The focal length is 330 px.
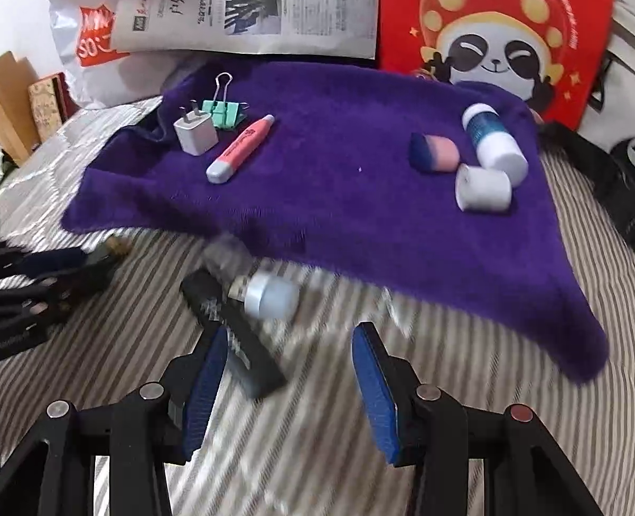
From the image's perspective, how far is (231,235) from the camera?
168 millimetres

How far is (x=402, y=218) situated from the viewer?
0.202 meters

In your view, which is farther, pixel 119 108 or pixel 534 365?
pixel 119 108

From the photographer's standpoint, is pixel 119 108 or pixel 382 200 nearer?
pixel 382 200

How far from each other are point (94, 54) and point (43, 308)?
323 mm

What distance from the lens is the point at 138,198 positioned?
189 mm

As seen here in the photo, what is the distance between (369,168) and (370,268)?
96 mm

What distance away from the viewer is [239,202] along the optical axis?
0.549ft

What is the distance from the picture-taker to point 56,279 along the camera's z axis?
0.464ft

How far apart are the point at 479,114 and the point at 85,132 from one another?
17.53 inches

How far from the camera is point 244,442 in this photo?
0.130 m

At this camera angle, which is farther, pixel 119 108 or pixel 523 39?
pixel 119 108

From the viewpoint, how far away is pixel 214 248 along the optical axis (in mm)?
167

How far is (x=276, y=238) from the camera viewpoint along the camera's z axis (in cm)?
17.1

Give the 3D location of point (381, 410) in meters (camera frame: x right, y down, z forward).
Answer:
(0.018, 0.041, 0.080)

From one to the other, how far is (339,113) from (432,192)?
0.405 ft

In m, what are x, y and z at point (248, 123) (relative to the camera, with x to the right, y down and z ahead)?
(-0.063, -0.124, 0.275)
